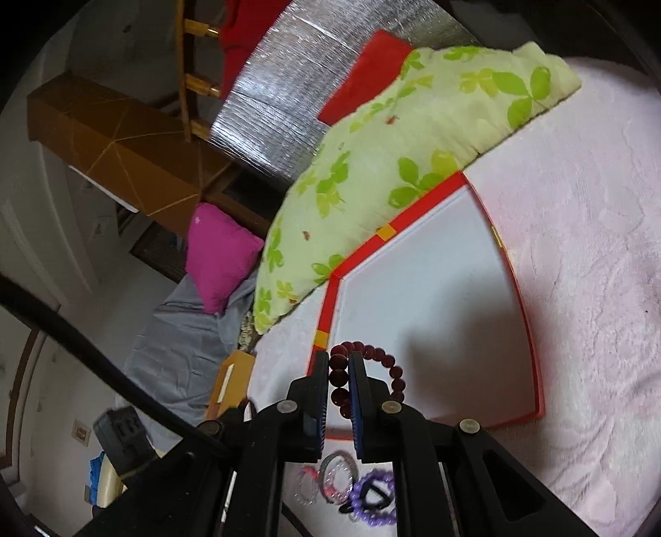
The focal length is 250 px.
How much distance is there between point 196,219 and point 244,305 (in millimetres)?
425

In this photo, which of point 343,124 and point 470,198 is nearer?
point 470,198

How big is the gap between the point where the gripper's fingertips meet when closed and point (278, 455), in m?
0.07

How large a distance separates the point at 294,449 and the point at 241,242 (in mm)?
886

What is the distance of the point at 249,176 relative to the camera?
40.81 inches

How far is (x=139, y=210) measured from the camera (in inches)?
40.05

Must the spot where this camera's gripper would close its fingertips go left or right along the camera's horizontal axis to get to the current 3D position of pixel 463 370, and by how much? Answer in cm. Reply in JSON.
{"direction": "right", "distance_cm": 10.0}

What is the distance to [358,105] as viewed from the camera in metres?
0.65

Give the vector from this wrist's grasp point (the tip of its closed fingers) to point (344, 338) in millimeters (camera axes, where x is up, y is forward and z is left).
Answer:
(-29, 216, -12)

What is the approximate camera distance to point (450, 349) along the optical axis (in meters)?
0.20

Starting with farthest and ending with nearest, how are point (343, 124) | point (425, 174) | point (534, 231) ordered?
point (343, 124) > point (425, 174) > point (534, 231)

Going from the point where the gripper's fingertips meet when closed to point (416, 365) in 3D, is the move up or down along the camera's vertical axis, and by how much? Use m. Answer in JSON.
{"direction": "down", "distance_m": 0.032}

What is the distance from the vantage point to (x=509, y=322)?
0.16 metres

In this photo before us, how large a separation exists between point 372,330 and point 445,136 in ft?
0.89

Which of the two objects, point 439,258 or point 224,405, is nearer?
point 439,258

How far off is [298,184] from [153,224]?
4.54 m

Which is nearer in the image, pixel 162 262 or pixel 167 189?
pixel 167 189

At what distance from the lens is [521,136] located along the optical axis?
216mm

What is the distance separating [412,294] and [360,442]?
0.22 metres

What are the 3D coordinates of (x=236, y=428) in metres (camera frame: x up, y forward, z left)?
(-0.046, 0.072, 0.033)

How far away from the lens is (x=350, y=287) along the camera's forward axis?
402mm

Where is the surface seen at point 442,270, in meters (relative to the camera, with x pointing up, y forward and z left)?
(0.022, 0.248, -0.112)

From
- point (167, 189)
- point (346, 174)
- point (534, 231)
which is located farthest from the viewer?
point (167, 189)

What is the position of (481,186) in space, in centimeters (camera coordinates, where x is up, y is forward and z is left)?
(12.7, 25.3, -17.8)

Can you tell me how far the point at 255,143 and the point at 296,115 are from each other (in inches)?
8.90

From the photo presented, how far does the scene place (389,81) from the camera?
56.2 cm

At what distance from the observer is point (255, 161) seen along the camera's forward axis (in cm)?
97.4
